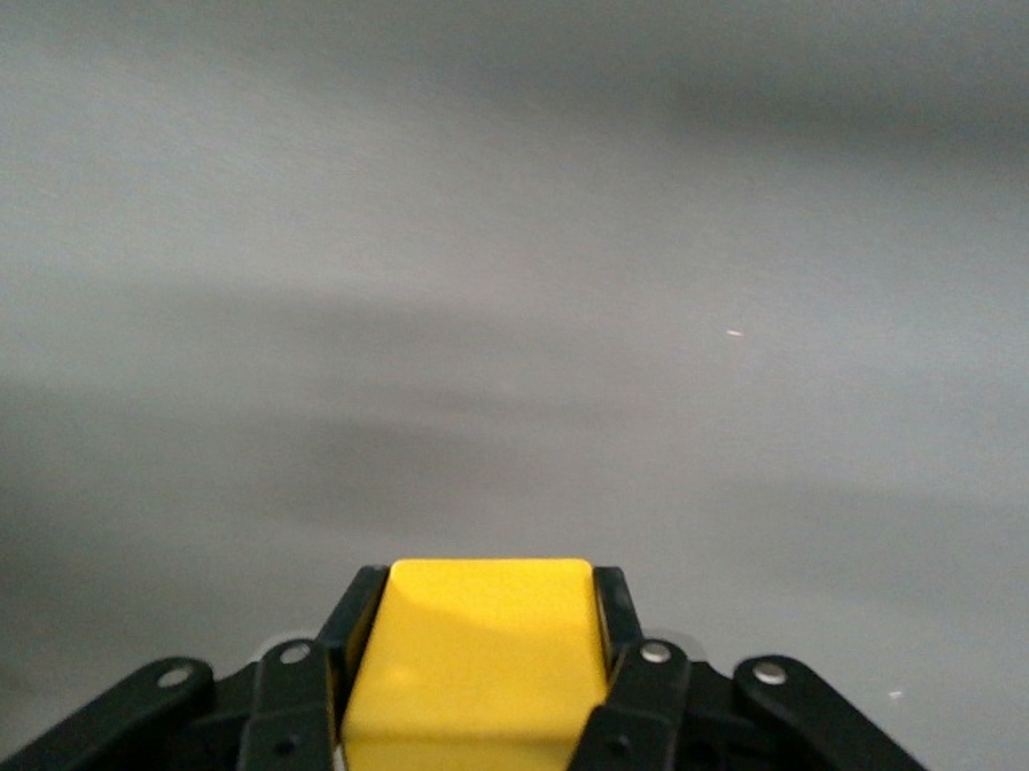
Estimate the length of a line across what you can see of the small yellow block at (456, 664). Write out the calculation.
Physical size ≈ 4.6 cm
Endpoints: (360, 664), (603, 664)
Apparent size = 603 - 360 = 243 px
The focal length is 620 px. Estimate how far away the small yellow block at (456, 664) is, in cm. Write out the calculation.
Depth = focal length · physical size / apparent size = 620 · 4.6 / 243 = 11.7 cm
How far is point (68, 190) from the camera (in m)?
0.35
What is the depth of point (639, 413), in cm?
35.3
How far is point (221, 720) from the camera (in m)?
0.10
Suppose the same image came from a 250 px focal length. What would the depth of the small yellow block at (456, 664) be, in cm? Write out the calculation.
Depth = focal length · physical size / apparent size = 250 · 4.6 / 243 = 4.7 cm
